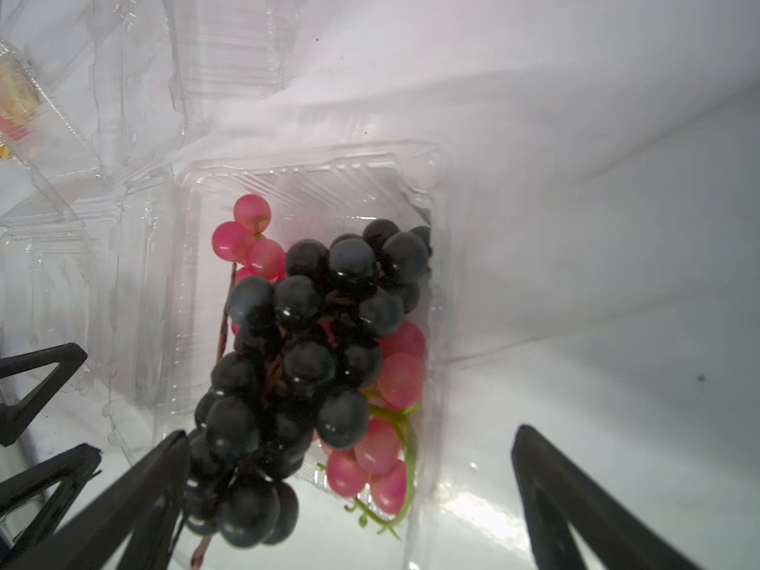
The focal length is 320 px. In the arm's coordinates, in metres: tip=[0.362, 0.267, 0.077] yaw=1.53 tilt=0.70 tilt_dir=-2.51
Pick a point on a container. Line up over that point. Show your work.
Container: at (330, 188)
Going straight down, the gripper lands at: (368, 438)
Gap right in the image ≈ -0.044 m
Gap up in the image ≈ 0.099 m
Image right, in the arm's axes = (cos(yaw), sin(yaw)) = (cos(1.53), sin(1.53)) = (0.041, 0.999)
Image up, in the arm's axes = (-sin(yaw), cos(yaw)) = (-0.999, 0.041)
Move = gap right · image right + gap up · image up = -0.044 · (0.041, 0.999) + 0.099 · (-0.999, 0.041) = (-0.101, -0.040) m
Goal = tip + move = (0.362, 0.267) + (-0.101, -0.040) = (0.261, 0.227) m
Length of the move = √((-0.101)² + (-0.040)²) = 0.109 m
Lined up already (within 0.02 m)? 0.109 ≥ 0.02, so no
